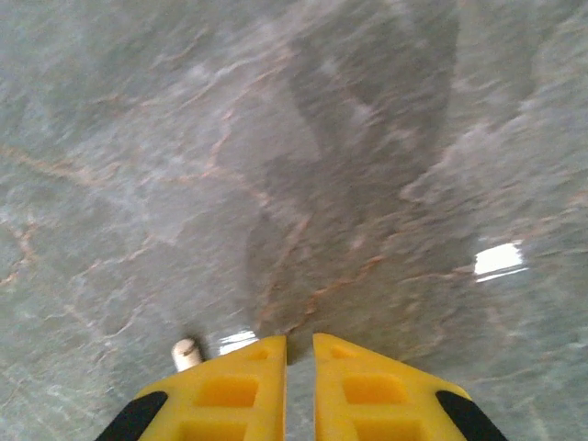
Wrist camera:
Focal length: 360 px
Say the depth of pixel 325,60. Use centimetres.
roughly 6.7 centimetres

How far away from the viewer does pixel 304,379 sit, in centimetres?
roughly 9.7 centimetres

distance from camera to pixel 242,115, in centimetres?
roughly 7.4 centimetres

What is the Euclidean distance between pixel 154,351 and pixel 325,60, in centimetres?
roughly 9.0 centimetres

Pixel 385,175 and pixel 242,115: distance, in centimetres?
roughly 3.2 centimetres

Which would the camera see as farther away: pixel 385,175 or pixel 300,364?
pixel 300,364

